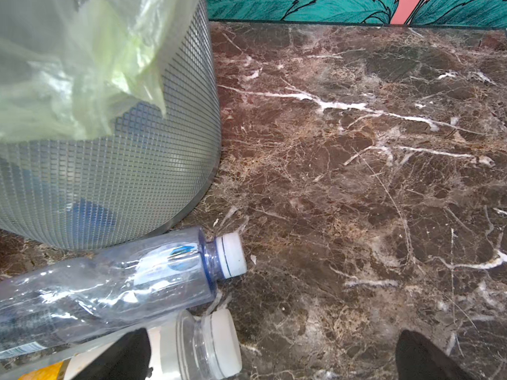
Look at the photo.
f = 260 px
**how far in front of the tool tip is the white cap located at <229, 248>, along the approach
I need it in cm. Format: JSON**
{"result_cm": 9.4}

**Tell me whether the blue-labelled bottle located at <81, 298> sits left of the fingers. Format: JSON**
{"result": true}

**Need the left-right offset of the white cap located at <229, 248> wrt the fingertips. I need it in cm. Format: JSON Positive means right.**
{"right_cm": -2.8}

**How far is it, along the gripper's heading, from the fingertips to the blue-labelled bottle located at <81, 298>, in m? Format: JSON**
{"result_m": 0.063}

